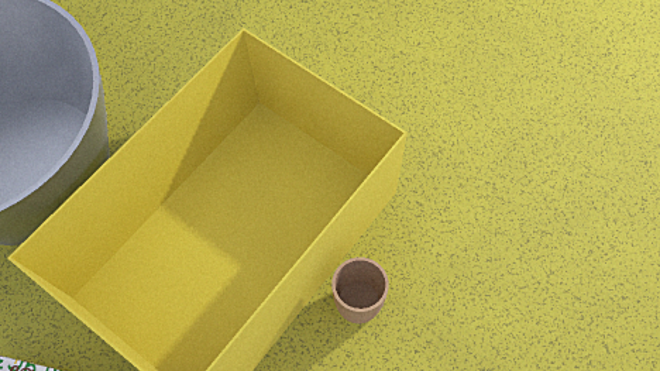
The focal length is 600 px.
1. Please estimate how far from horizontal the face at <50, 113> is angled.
0 deg
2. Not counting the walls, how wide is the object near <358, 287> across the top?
4 centimetres
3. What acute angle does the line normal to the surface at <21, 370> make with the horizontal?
90 deg
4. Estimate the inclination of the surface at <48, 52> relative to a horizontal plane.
74 deg
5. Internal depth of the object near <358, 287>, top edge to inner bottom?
5 centimetres
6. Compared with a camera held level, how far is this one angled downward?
64 deg
